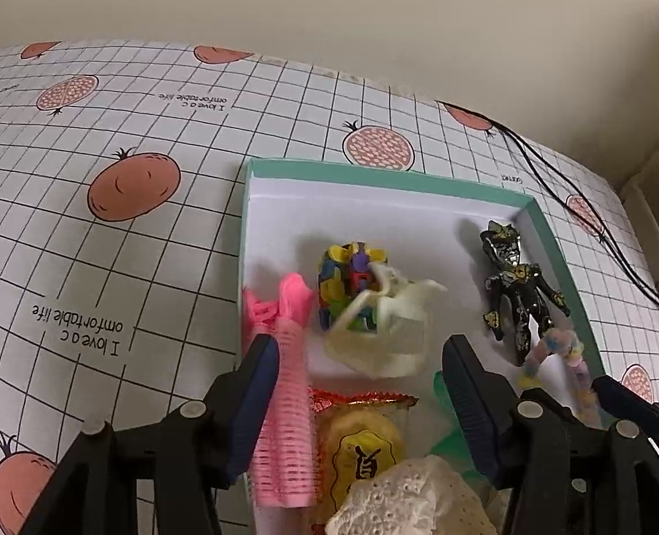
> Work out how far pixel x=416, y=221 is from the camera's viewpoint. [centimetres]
24.8 centimeters
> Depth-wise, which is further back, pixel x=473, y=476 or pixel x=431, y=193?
pixel x=431, y=193
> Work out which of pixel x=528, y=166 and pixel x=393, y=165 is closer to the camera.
pixel x=393, y=165
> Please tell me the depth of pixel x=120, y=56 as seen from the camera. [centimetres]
29.4 centimeters
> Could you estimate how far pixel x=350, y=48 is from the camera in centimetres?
35.6 centimeters
